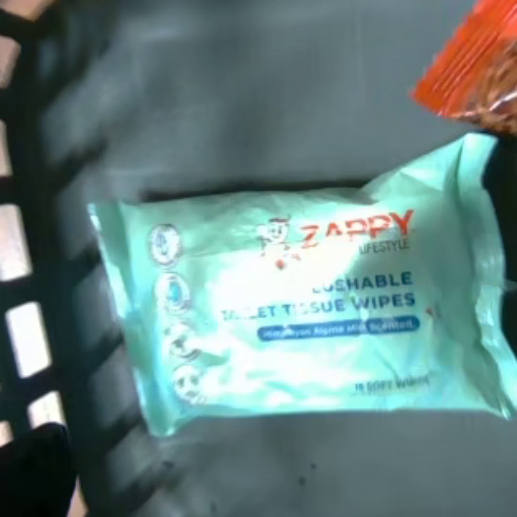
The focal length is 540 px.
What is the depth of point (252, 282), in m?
0.16
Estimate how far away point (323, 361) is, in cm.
15.9
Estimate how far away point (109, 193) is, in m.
0.20
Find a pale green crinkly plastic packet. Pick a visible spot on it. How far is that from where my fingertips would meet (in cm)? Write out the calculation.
Where the fingertips would meet: pixel (307, 456), depth: about 9.5 cm
Pale green crinkly plastic packet: pixel (307, 300), depth: about 15.8 cm
Forward = object depth - fingertip depth = 15.8 - 9.5 = 6.3 cm
Right of the fingertips: about -0.1 cm
Down from the fingertips: about -2.4 cm
Total distance = sqrt(forward^2 + right^2 + down^2) = sqrt(6.3^2 + (-0.1)^2 + (-2.4)^2) = 6.7 cm
